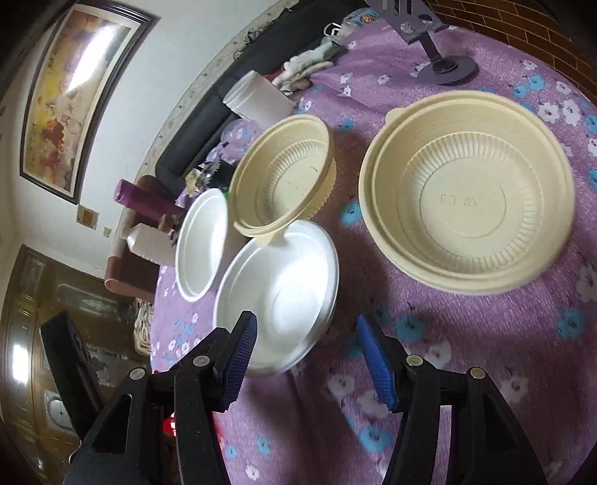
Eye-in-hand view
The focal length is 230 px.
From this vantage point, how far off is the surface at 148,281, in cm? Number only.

124.1

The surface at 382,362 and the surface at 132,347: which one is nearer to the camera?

surface at 382,362

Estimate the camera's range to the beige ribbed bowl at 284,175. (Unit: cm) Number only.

27.9

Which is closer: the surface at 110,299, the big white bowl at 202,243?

big white bowl at 202,243

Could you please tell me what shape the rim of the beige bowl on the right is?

The rim of the beige bowl is round.

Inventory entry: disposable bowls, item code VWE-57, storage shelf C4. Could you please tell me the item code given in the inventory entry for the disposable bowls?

Item code VWE-57

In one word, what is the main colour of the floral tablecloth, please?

Purple

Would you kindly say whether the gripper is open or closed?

The gripper is open.

